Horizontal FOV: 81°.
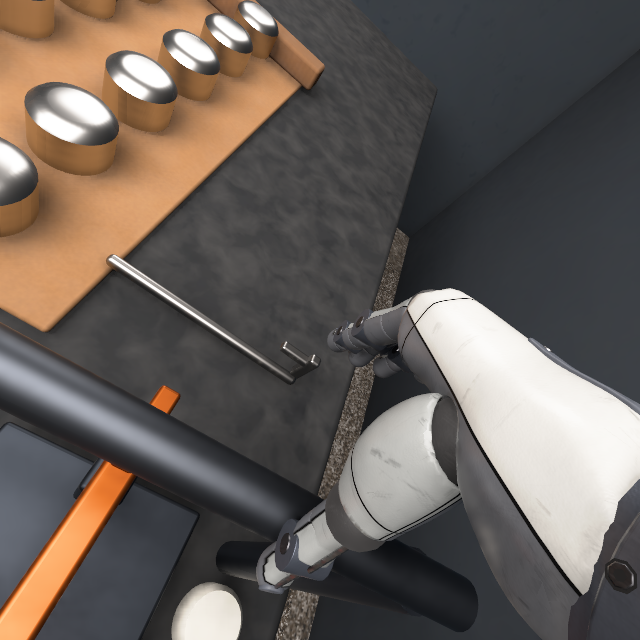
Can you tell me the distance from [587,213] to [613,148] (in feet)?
0.874

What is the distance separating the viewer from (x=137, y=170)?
48.5 centimetres

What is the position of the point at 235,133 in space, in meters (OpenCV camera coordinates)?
(-0.142, -0.314, 0.625)

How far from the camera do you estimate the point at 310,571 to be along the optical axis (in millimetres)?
129

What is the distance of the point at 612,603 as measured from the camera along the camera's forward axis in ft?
0.166

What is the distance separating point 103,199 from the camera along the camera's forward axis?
0.441 m

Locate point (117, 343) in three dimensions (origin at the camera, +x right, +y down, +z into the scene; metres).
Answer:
(-0.213, 0.025, 0.391)

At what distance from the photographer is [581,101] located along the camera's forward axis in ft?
4.803

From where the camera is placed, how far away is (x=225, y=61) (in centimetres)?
65.5

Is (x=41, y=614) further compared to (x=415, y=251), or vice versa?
(x=415, y=251)

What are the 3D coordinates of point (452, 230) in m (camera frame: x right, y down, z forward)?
(0.626, -0.423, 1.755)

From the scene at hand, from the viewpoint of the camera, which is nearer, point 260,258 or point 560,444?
point 560,444

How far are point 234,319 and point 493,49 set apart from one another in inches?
64.92

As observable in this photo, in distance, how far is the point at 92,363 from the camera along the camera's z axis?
370 mm

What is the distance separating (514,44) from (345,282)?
4.795ft

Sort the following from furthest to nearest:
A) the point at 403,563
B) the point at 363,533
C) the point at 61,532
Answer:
the point at 61,532 > the point at 403,563 > the point at 363,533

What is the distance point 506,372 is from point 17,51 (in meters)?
0.664

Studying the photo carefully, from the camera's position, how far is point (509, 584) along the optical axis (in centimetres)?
7.1

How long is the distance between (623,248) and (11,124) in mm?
1181

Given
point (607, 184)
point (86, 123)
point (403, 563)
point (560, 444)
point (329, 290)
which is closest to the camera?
point (560, 444)

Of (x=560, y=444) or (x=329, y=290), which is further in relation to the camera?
(x=329, y=290)

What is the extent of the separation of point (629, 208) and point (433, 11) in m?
1.084

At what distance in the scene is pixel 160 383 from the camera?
0.397 m
